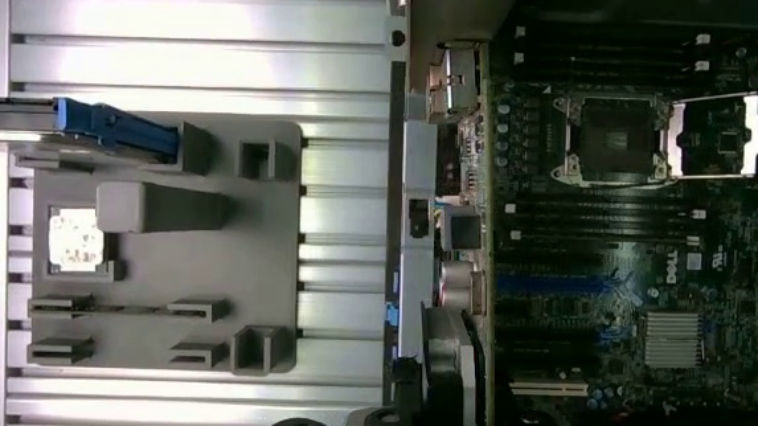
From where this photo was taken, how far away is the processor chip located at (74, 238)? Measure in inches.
about 16.3 in
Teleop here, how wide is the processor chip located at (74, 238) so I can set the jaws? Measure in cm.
about 4.6 cm
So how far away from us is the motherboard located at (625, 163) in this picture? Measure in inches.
about 16.3 in
